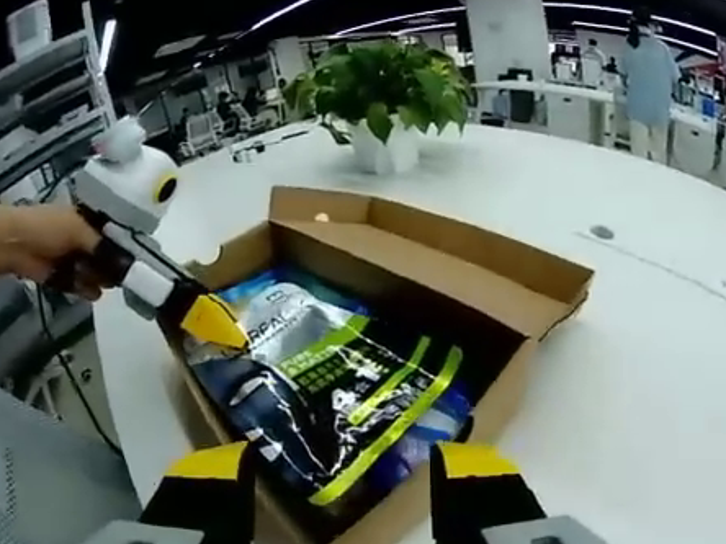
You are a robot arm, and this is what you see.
Which is closer: the point at [483, 314], the point at [386, 97]?
The point at [483, 314].
Tell me by how much the point at [538, 72] is farther from the camera than the point at [59, 229]. Answer in centimetres.
400.1 cm.
In this picture, how far from the camera is the point at [141, 350], in centimetres?
34.9 cm.
What's the range from the camera to the point at [340, 468], in centimetres?
14.7 cm.
Could you estimate how far the point at [183, 325] is from the camera, in centimetres?
21.3 cm.
